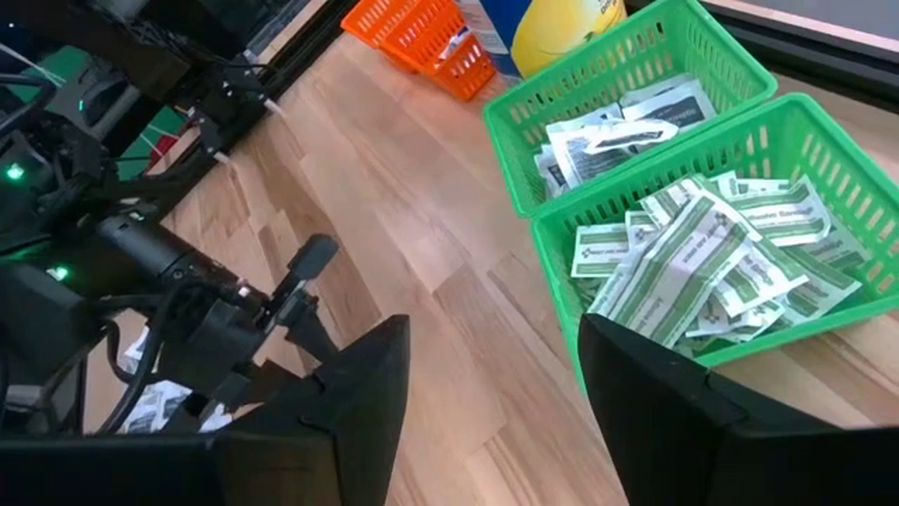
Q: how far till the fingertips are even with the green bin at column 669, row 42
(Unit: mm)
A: Looks like 249 mm.
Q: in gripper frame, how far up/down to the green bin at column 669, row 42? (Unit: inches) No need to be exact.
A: The TCP, moving up or down in gripper coordinates to center on the green bin at column 669, row 42, needs to go 3 in up.
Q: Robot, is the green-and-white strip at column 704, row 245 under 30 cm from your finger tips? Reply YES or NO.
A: YES.
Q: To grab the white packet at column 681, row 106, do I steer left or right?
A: I'm going with right.
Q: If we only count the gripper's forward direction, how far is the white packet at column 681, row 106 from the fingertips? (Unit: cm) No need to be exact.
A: That'd be 21 cm.
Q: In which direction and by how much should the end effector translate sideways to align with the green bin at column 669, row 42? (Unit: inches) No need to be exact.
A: Roughly 5 in right for the green bin at column 669, row 42.
